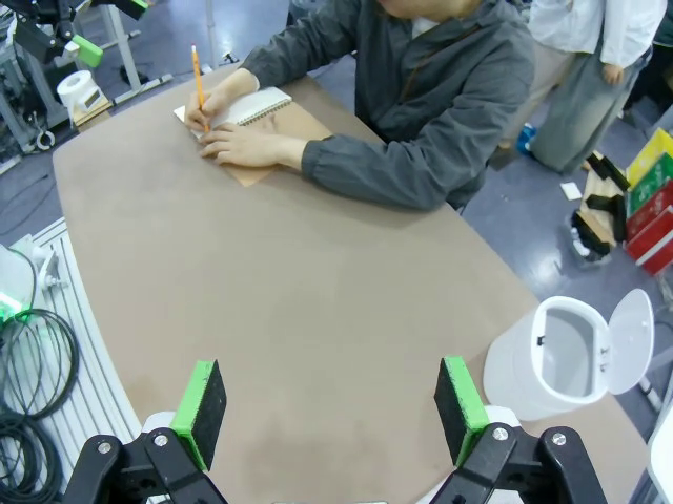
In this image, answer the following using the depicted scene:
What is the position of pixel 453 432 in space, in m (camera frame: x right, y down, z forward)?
(0.037, 0.053, 0.108)

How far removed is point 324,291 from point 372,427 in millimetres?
204

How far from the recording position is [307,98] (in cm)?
76.5

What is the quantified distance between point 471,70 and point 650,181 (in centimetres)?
205.4

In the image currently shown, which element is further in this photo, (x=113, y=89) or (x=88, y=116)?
(x=113, y=89)

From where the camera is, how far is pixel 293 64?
0.749 m

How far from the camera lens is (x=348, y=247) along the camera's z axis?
0.590 meters

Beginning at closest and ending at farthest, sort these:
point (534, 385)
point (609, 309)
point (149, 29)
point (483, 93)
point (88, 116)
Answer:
point (534, 385) → point (483, 93) → point (88, 116) → point (609, 309) → point (149, 29)

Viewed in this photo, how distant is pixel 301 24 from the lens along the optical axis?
71.9 cm

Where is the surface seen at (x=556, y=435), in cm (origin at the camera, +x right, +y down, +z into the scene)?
(5.9, 4.6, 8.3)

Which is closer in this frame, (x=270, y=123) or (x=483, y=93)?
(x=483, y=93)

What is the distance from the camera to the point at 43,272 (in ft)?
2.081

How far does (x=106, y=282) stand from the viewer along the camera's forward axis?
52.6 cm

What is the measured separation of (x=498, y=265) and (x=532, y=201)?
1.564 m

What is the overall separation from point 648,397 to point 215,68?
296.4 centimetres

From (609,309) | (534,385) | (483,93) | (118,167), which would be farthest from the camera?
(609,309)

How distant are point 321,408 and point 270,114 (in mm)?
563

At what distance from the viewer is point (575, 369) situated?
0.450 meters

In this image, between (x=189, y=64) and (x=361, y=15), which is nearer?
(x=361, y=15)

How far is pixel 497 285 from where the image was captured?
57.8 centimetres

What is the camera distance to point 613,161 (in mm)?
2224

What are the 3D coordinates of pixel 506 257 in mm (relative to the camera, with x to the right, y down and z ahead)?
(807, -23, 1700)

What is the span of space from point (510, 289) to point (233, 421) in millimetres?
461
